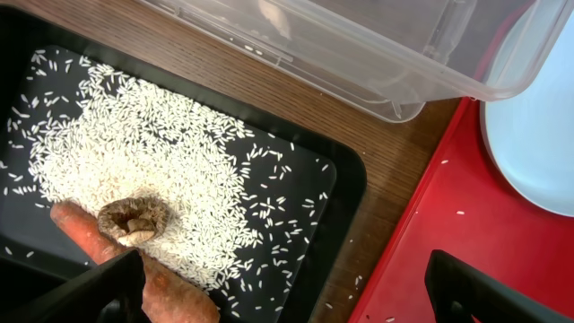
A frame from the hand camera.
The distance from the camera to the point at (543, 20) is 14 cm.
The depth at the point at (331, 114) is 23 cm.
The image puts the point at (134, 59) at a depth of 22 cm.
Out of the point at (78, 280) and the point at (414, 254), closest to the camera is the point at (78, 280).
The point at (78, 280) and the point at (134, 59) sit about 19 cm from each other.
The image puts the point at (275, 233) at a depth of 23 cm.
